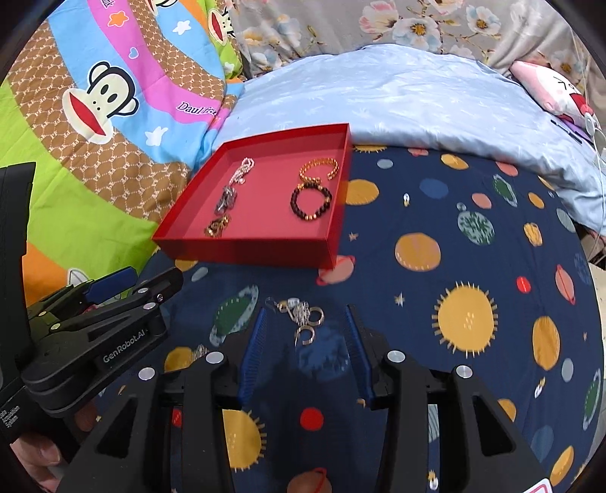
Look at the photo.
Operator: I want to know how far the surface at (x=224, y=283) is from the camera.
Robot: about 25.5 cm
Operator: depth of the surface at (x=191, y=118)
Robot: about 44.5 cm
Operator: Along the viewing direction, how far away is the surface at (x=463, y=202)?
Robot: about 24.6 cm
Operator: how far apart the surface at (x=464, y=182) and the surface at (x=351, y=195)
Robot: about 17.1 cm
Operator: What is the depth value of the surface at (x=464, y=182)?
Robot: about 26.5 cm
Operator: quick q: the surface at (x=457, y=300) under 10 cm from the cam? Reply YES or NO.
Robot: NO
